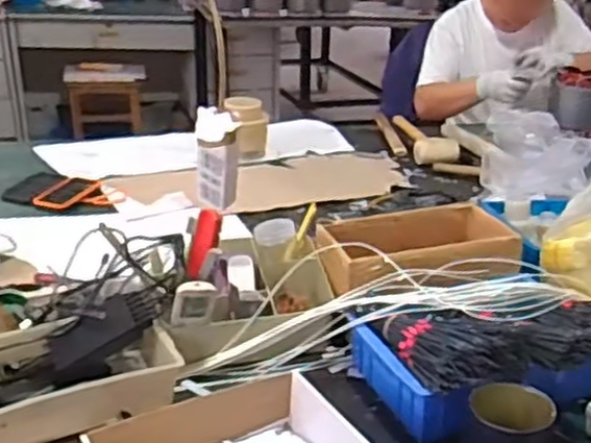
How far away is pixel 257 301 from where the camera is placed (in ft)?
3.366

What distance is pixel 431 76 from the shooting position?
243.0cm

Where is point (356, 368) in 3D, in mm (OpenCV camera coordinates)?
(83, 197, 1021)

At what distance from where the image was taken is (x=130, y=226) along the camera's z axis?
58.42 inches

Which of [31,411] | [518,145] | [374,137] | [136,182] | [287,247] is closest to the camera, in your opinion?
[31,411]

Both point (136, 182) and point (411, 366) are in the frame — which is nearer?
point (411, 366)

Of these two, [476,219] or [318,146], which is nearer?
[476,219]

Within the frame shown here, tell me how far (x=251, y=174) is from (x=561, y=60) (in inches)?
45.34

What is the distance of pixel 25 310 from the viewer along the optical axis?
1050 mm

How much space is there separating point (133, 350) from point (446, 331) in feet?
1.406

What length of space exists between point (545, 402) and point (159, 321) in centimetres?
48.7

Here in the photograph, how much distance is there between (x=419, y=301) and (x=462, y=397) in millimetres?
159

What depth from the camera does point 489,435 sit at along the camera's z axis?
32.99 inches

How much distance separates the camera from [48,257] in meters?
1.317

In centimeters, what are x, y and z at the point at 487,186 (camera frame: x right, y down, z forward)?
(40.9, -7.6, 160.7)

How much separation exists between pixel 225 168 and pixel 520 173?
754 mm

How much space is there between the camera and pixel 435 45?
2.419 metres

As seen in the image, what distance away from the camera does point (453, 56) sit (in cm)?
238.9

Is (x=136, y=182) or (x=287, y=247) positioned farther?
(x=136, y=182)

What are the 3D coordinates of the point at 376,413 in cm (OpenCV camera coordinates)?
(10.1, 23.7, 93.8)

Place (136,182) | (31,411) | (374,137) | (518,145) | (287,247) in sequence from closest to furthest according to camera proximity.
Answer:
(31,411), (287,247), (136,182), (518,145), (374,137)

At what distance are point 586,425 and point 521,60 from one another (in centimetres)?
157.5

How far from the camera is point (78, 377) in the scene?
3.144ft
